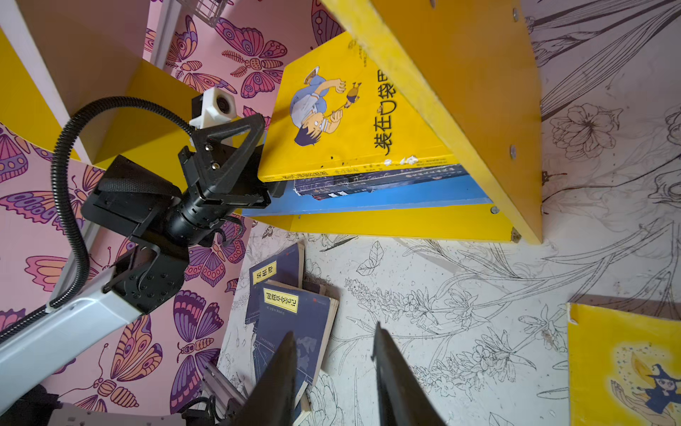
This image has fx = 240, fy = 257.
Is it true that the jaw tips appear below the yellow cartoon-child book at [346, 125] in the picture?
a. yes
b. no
a.

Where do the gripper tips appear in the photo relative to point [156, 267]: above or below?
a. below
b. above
a.

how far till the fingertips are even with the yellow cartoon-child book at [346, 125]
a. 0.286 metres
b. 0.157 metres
b.

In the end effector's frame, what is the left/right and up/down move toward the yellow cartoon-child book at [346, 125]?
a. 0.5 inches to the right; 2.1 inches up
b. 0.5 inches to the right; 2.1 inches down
a.

